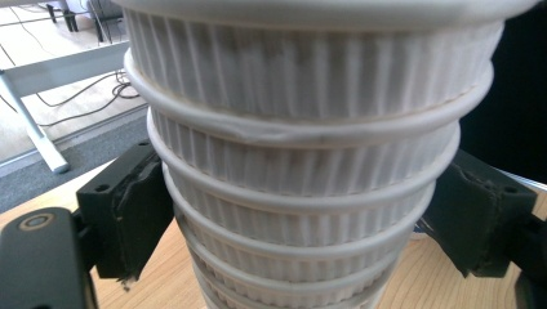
[INFO] viewer distance to pixel (x=185, y=202): 2.7 inches.
[INFO] estimated depth of the ribbed cups at pixel (x=303, y=129): 1.7 inches.
[INFO] pixel (x=423, y=274) camera depth: 11.2 inches.
[INFO] farther target (pixel (x=71, y=97), pixel (x=18, y=120)): Pixel (x=71, y=97).
[INFO] pixel (x=345, y=32) depth: 1.4 inches.
[INFO] nearest to cam (pixel (x=268, y=281)|pixel (x=39, y=108)): Pixel (x=268, y=281).
